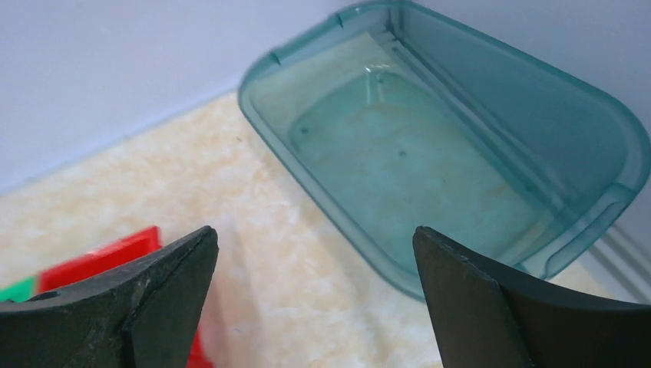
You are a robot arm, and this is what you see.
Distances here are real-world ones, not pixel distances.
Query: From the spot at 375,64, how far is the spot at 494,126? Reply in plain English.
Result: distance from the spot at 375,64 to the spot at 494,126 is roughly 19.7 centimeters
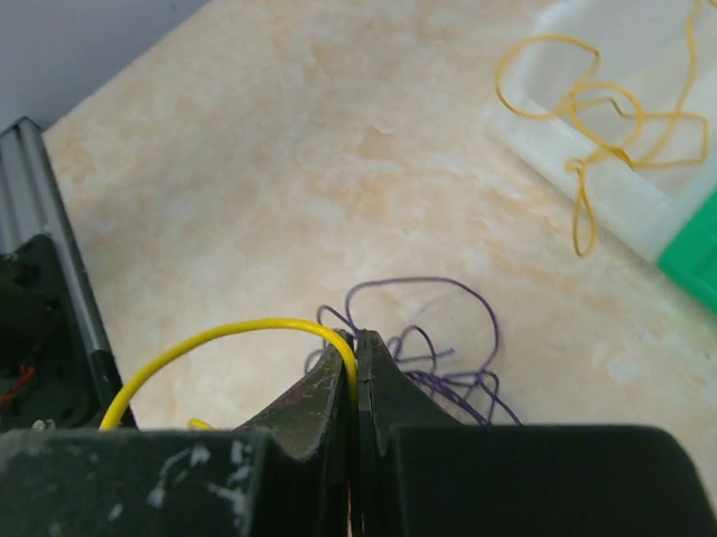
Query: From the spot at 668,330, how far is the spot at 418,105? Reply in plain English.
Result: distance from the spot at 668,330 to the spot at 418,105 is roughly 22.2 centimeters
